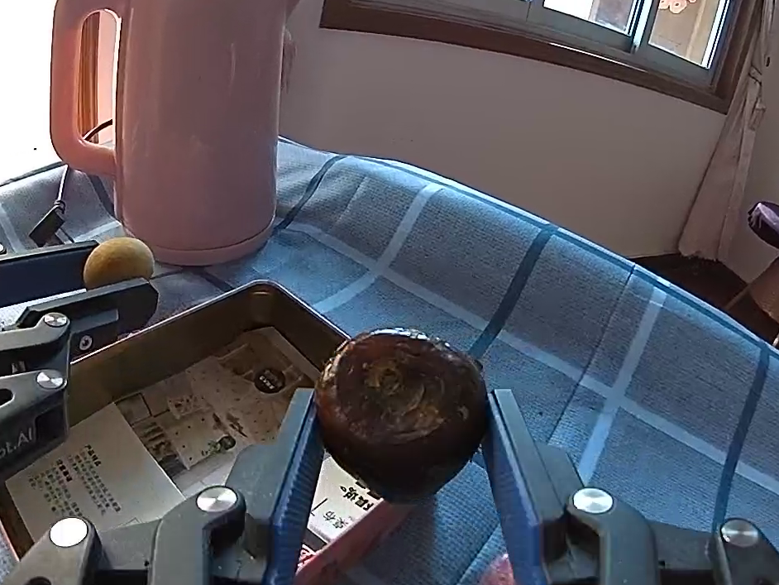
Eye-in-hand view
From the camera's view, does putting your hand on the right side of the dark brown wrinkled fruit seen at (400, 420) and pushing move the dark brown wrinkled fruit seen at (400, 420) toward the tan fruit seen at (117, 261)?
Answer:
yes
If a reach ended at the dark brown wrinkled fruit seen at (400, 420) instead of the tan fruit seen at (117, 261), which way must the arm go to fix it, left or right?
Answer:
left
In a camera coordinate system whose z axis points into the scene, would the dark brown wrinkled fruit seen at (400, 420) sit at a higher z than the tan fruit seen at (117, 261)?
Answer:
no
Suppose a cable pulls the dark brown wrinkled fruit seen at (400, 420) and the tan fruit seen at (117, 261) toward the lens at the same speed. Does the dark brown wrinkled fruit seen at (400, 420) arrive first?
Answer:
yes
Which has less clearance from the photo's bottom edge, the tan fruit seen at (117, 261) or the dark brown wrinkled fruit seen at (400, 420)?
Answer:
the dark brown wrinkled fruit
